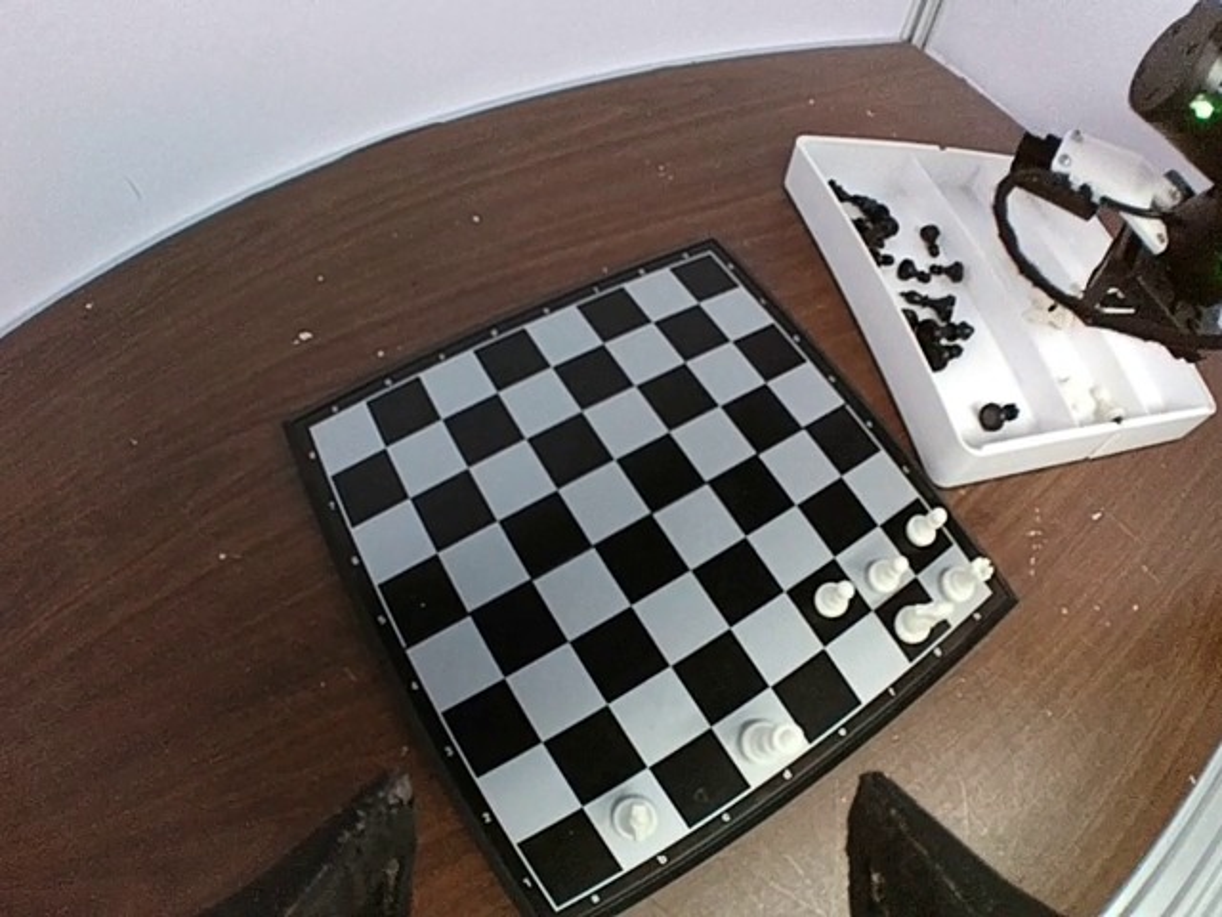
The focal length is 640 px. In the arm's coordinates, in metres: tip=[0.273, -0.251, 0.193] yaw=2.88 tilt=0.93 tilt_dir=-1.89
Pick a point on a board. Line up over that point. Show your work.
Board: pixel (587, 511)
Going straight down, the gripper lands at: (603, 804)
Offset right in the picture ≈ -0.011 m
Offset up in the picture ≈ 0.130 m
Picture right, in the arm's axes = (cos(yaw), sin(yaw)) = (cos(2.88), sin(2.88)) = (-0.966, 0.259)
Picture up, in the arm's axes = (-sin(yaw), cos(yaw)) = (-0.259, -0.966)
Move = offset right · picture right + offset up · picture up = -0.011 · (-0.966, 0.259) + 0.130 · (-0.259, -0.966) = (-0.023, -0.128) m
New position = tip + move = (0.273, -0.251) + (-0.023, -0.128) = (0.250, -0.379) m
Distance to move = √((-0.023)² + (-0.128)²) = 0.130 m
Lined up to begin with (within 0.02 m)? 0.130 ≥ 0.02, so no
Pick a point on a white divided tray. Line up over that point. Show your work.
White divided tray: pixel (1020, 362)
Going straight down, the gripper lands at: (603, 804)
Offset right in the picture ≈ 0.266 m
Offset up in the picture ≈ 0.247 m
Picture right, in the arm's axes = (cos(yaw), sin(yaw)) = (cos(2.88), sin(2.88)) = (-0.966, 0.259)
Picture up, in the arm's axes = (-sin(yaw), cos(yaw)) = (-0.259, -0.966)
Move = offset right · picture right + offset up · picture up = 0.266 · (-0.966, 0.259) + 0.247 · (-0.259, -0.966) = (-0.321, -0.170) m
New position = tip + move = (0.273, -0.251) + (-0.321, -0.170) = (-0.048, -0.421) m
Distance to move = √((-0.321)² + (-0.170)²) = 0.363 m
Lined up to begin with (within 0.02 m)? 0.363 ≥ 0.02, so no
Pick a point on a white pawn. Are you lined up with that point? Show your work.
White pawn: pixel (923, 526)
Going straight down, the gripper lands at: (603, 804)
Offset right in the picture ≈ 0.155 m
Offset up in the picture ≈ 0.124 m
Picture right, in the arm's axes = (cos(yaw), sin(yaw)) = (cos(2.88), sin(2.88)) = (-0.966, 0.259)
Picture up, in the arm's axes = (-sin(yaw), cos(yaw)) = (-0.259, -0.966)
Move = offset right · picture right + offset up · picture up = 0.155 · (-0.966, 0.259) + 0.124 · (-0.259, -0.966) = (-0.182, -0.080) m
New position = tip + move = (0.273, -0.251) + (-0.182, -0.080) = (0.091, -0.331) m
Distance to move = √((-0.182)² + (-0.080)²) = 0.199 m
Lined up (within 0.02 m)? 0.199 ≥ 0.02, so no
